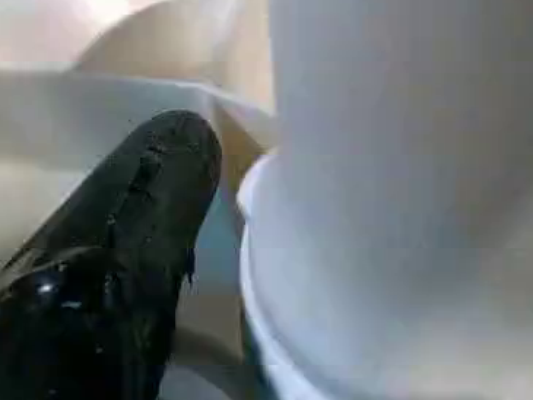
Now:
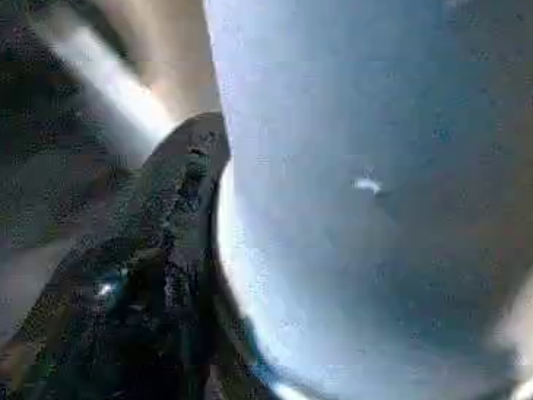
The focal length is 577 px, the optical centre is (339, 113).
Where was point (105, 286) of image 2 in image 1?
on the gripper
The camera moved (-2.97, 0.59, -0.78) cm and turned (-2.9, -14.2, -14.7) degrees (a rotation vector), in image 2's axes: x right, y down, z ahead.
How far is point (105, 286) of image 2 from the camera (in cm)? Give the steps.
In image 1: it moves with the camera, so can't triangulate
Depth by eye: about 6.3 cm
